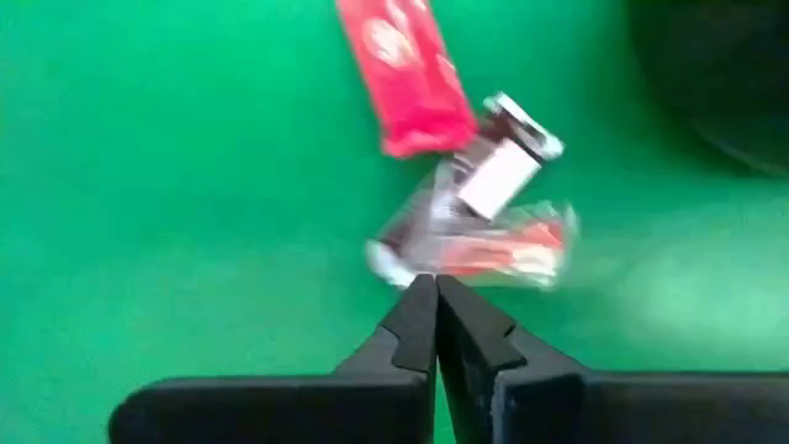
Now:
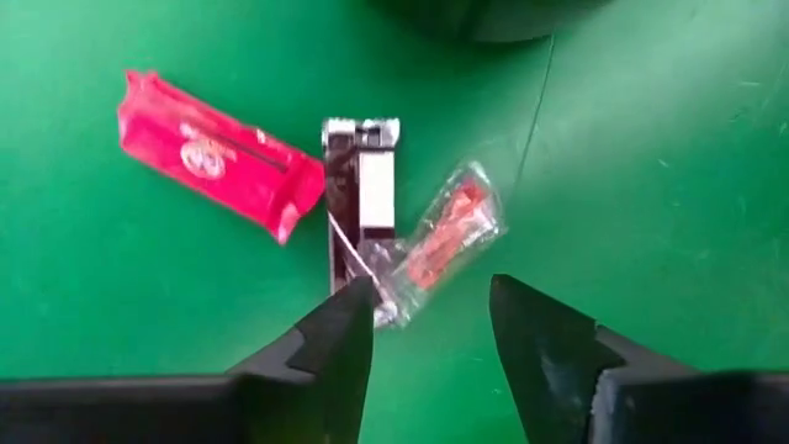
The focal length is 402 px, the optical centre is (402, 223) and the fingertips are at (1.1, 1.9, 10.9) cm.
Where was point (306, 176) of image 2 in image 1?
[453, 121]
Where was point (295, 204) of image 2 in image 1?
[426, 134]
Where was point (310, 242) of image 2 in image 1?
[407, 175]
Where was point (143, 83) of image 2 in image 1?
out of view
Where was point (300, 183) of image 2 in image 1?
[444, 123]
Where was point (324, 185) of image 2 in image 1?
[465, 142]
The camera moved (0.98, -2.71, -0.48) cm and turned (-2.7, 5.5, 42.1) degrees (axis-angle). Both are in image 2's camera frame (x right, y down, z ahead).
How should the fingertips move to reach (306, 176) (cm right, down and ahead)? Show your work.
In image 1: (453, 121)
Lens distortion: small
With the camera's turn undone = (453, 121) rotated by (2.7, -5.5, -42.1) degrees = (329, 108)
Shift in y = 108 - 176 = -68 px
Pixels from centre = 108 - 223 = -115 px
Depth = (focal length · move down - pixels from centre · move ahead) / shift = (402 · (-2.71) - (-115) · (-0.48)) / (-68) = (-1089.42 - 55.2) / (-68) = -1144.62 / (-68) = 16.8 cm
Right of the camera = (x - centre x) · depth / focal length = (306 - 402) · 16.8 / 402 = -4.0 cm
Down from the camera = (y - centre y) · depth / focal length = (176 - 223) · 16.8 / 402 = -2.0 cm
Offset = (right, down, depth) - fingertips = (-4.0, -2.0, 16.8) - (1.1, 1.9, 10.9) = (-5.1, -3.9, 5.9) cm
Between the fingers? no
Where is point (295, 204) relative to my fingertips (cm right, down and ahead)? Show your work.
In image 1: (426, 134)
Lens distortion: small
With the camera's turn undone = (426, 134) rotated by (2.7, -5.5, -42.1) degrees = (317, 136)
Shift in y = 136 - 204 = -68 px
Pixels from centre = 136 - 223 = -87 px
Depth = (focal length · move down - pixels from centre · move ahead) / shift = (402 · (-2.71) - (-87) · (-0.48)) / (-68) = (-1089.42 - 41.76) / (-68) = -1131.18 / (-68) = 16.6 cm
Right of the camera = (x - centre x) · depth / focal length = (295 - 402) · 16.6 / 402 = -4.4 cm
Down from the camera = (y - centre y) · depth / focal length = (204 - 223) · 16.6 / 402 = -0.8 cm
Offset = (right, down, depth) - fingertips = (-4.4, -0.8, 16.6) - (1.1, 1.9, 10.9) = (-5.5, -2.7, 5.7) cm
Between the fingers? no
